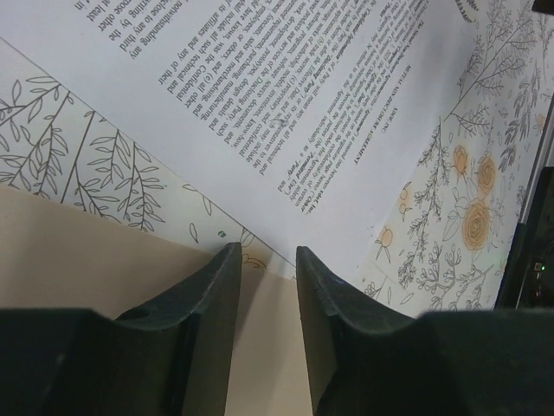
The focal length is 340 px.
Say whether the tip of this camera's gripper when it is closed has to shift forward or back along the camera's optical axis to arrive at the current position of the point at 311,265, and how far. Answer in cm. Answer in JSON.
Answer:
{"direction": "back", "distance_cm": 3.4}

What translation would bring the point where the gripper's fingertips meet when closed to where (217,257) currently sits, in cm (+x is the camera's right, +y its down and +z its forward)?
(-1.8, -0.1, -2.6)

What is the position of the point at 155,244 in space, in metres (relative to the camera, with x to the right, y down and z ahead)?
(-0.045, 0.013, 0.134)

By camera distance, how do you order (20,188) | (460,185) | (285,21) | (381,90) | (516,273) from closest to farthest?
(20,188)
(285,21)
(381,90)
(460,185)
(516,273)

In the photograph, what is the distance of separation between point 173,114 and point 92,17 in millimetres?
41

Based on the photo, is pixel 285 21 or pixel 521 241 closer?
pixel 285 21

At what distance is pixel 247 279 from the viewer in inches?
6.18

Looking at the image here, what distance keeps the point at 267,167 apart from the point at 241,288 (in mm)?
57

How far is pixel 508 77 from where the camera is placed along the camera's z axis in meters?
0.271

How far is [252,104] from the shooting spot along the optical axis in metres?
0.152

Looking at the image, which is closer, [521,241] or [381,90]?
[381,90]

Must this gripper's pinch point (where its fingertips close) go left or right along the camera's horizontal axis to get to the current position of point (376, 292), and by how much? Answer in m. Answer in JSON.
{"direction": "right", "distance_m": 0.066}

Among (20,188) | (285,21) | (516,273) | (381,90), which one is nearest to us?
(20,188)

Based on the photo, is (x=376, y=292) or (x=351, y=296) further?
(x=376, y=292)

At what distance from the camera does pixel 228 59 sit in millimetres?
144

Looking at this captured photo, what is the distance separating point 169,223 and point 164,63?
0.062 m

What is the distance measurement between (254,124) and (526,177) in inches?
11.05

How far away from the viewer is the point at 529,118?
11.68 inches

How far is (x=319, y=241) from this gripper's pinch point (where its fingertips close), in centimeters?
4.0

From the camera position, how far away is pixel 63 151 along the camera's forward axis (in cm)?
11.5

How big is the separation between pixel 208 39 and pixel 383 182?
0.124 m

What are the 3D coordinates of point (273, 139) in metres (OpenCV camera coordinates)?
(0.002, -0.034, 0.159)

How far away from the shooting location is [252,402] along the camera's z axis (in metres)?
0.164

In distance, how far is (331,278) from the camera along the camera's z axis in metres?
0.102

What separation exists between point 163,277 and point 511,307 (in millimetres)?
313

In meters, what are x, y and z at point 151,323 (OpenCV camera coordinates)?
(-0.014, 0.013, 0.039)

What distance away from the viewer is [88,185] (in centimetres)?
12.0
